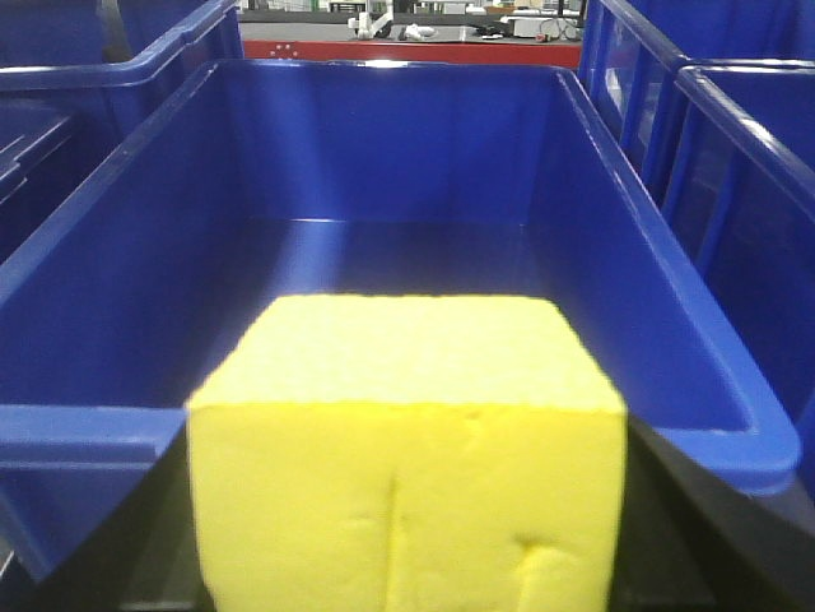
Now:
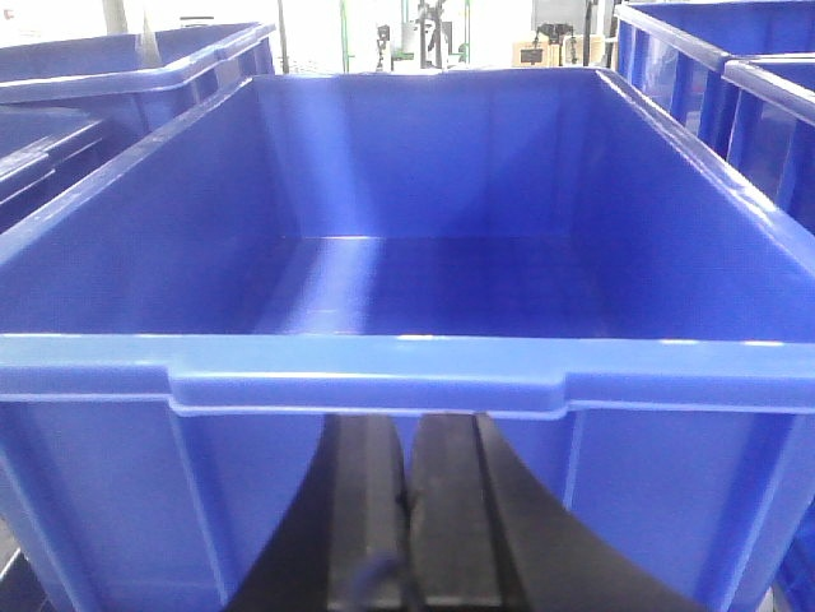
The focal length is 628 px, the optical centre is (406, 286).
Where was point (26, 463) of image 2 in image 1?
[28, 504]
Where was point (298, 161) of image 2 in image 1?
[266, 146]
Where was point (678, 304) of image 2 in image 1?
[608, 329]
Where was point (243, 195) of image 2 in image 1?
[212, 187]
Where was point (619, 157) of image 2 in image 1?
[571, 168]
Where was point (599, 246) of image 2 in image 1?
[549, 246]
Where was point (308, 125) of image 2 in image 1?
[276, 112]
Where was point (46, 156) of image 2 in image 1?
[18, 166]
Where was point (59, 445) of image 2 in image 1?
[58, 492]
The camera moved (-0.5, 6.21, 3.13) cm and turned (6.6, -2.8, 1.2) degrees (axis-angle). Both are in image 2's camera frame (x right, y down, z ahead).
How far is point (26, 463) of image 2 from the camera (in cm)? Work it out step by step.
Same point in image 1: (28, 504)
Lens distortion: small
Corrected for the turn = (28, 504) rotated by (-6.6, 2.8, -1.2) degrees = (57, 589)
Shift in y = 589 - 463 = 126 px
Pixels from centre = 589 - 286 = 303 px
Depth = (focal length * move down - pixels from centre * move ahead) / shift = (628 * 6.21 - 303 * 3.13) / 126 = (3899.88 - 948.39) / 126 = 2951.49 / 126 = 23.4 cm
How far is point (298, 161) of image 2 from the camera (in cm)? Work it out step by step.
Same point in image 1: (266, 146)
Lens distortion: small
Corrected for the turn = (266, 146) rotated by (-6.6, 2.8, -1.2) degrees = (298, 224)
Shift in y = 224 - 161 = 63 px
Pixels from centre = 224 - 286 = -62 px
Depth = (focal length * move down - pixels from centre * move ahead) / shift = (628 * 6.21 - (-62) * 3.13) / 63 = (3899.88 - (-194.06)) / 63 = 4093.94 / 63 = 65.0 cm
